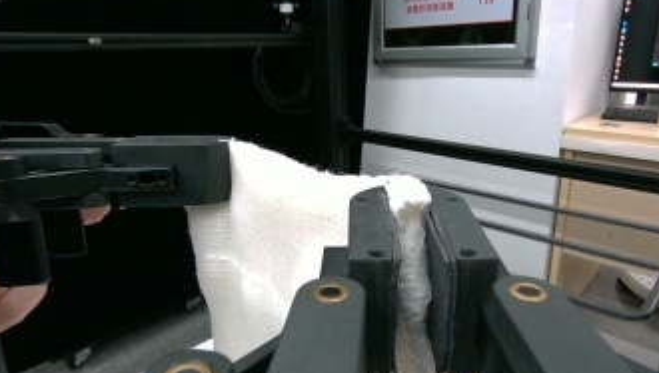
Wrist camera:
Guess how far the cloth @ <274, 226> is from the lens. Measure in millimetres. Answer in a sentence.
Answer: The cloth @ <274, 226> is at a depth of 159 mm.
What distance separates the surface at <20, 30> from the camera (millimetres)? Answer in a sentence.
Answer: From the lens, the surface at <20, 30> is about 1080 mm away.
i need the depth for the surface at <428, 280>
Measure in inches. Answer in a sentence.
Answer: The estimated depth of the surface at <428, 280> from the camera is 3.6 in.
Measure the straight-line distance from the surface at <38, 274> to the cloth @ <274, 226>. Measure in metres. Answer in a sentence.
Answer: The segment joining the surface at <38, 274> and the cloth @ <274, 226> has a length of 0.084 m.
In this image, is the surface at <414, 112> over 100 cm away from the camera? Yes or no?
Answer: yes
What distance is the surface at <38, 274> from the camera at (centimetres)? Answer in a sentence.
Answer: In camera coordinates, the surface at <38, 274> has a depth of 16.1 cm.
